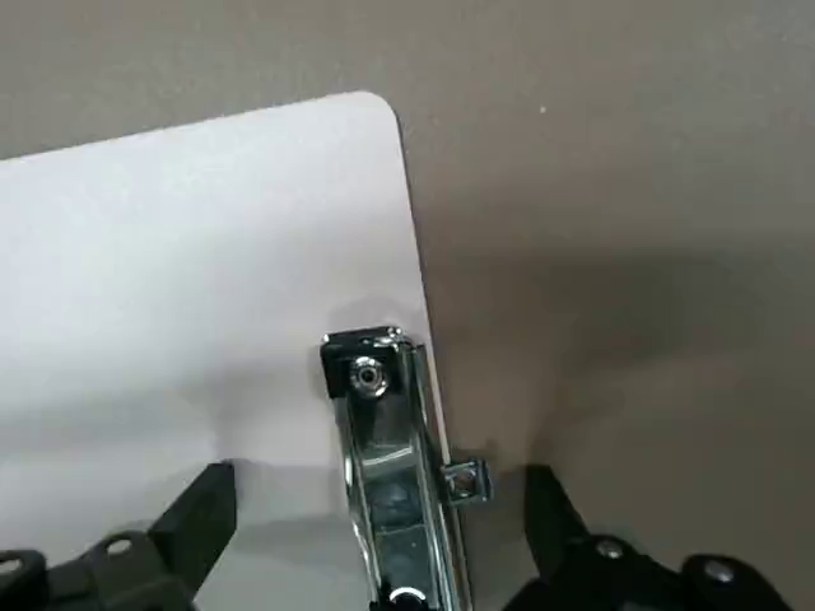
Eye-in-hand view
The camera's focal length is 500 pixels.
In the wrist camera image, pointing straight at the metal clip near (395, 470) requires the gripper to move up.
